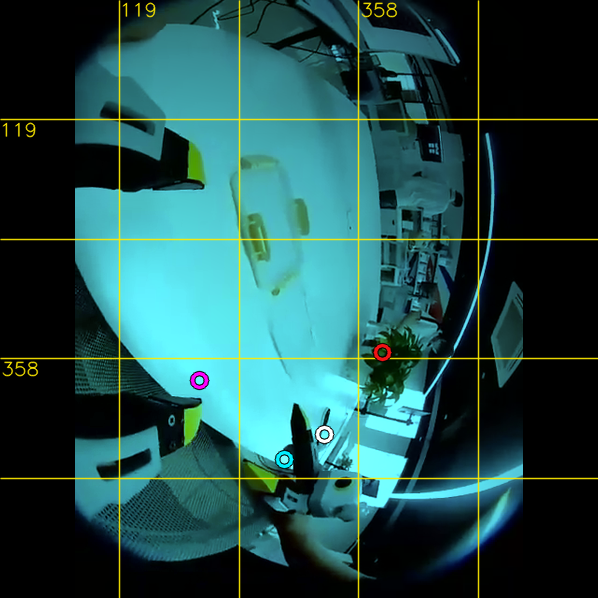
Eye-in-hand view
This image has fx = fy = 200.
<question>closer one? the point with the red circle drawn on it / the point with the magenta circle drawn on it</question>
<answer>point with the magenta circle drawn on it</answer>
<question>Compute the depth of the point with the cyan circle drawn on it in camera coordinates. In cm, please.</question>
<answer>49.7</answer>
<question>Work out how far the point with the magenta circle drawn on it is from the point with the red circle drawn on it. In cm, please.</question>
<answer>69.8</answer>
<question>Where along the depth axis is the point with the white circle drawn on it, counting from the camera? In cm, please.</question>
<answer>84.5</answer>
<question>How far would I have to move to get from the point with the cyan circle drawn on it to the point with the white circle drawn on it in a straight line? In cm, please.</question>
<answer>43.6</answer>
